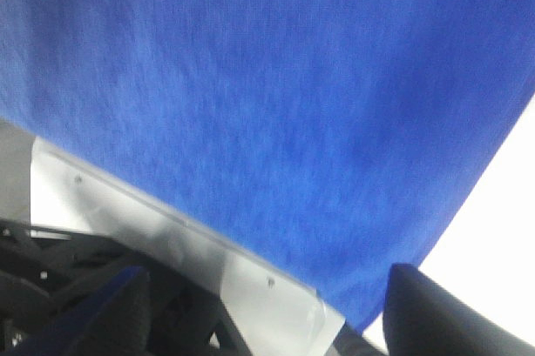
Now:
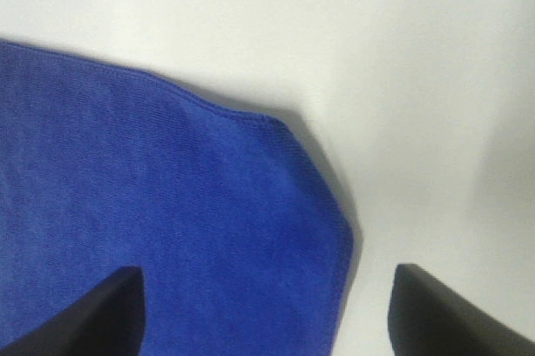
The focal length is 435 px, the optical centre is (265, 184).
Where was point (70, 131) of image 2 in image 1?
out of view
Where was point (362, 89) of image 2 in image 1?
out of view
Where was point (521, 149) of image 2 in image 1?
out of view
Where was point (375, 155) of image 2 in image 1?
out of view
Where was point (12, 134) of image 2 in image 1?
out of view
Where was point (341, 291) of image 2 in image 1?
out of view
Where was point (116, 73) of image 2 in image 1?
out of view
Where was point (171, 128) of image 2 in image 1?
out of view
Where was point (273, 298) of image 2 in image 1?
out of view
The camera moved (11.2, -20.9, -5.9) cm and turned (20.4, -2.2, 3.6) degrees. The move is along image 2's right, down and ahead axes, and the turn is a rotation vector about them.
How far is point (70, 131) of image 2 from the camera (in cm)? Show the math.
Match in image 1: out of view, so can't triangulate
Depth ≈ 23.5 cm
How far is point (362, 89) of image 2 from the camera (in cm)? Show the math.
Match in image 1: out of view, so can't triangulate
Depth ≈ 17.9 cm
